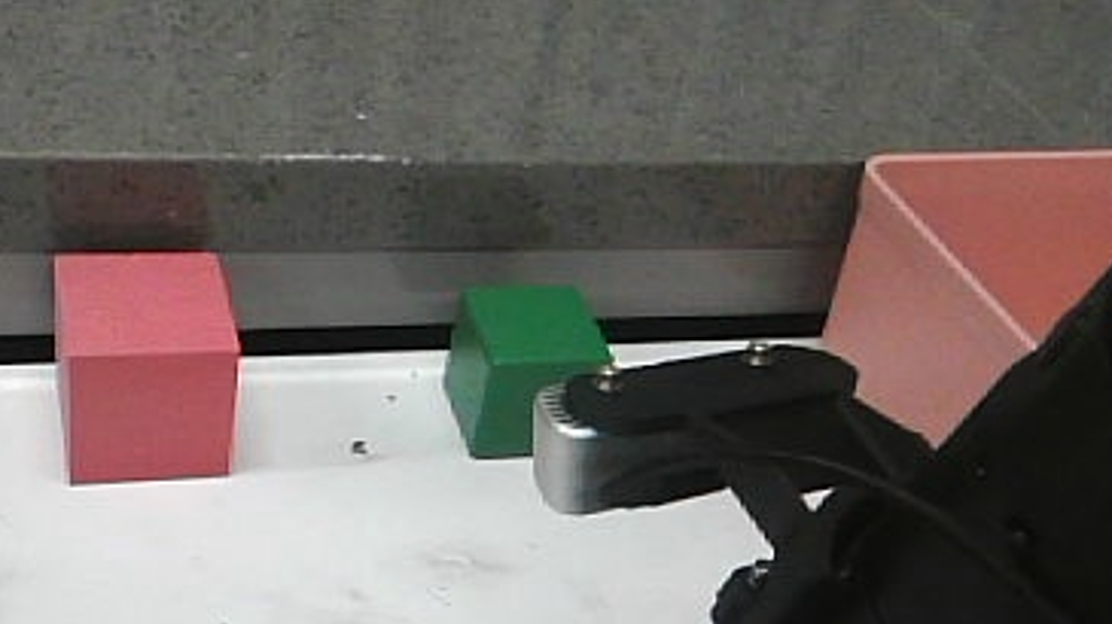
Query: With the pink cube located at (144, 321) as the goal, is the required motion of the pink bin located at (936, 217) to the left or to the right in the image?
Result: left
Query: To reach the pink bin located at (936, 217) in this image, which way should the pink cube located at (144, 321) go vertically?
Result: up
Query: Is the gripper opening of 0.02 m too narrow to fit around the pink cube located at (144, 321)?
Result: yes
